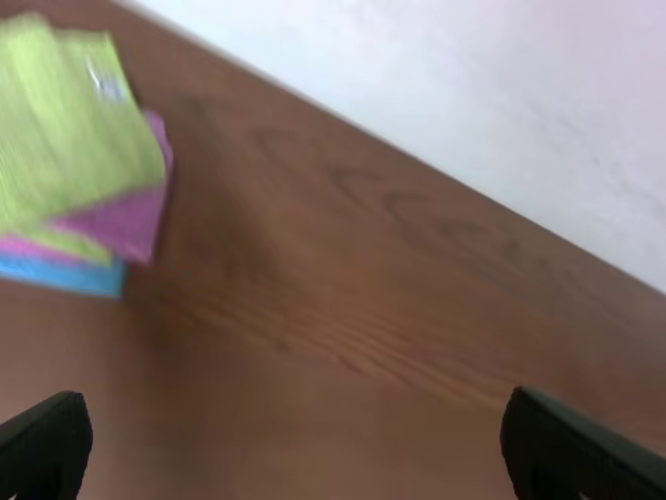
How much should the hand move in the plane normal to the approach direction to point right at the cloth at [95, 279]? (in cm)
17.2 cm to the left, 12.7 cm down.
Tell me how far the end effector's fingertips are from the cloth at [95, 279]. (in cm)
34.9 cm.
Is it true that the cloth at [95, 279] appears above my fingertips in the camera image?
Yes.
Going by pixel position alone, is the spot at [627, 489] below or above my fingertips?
Below.
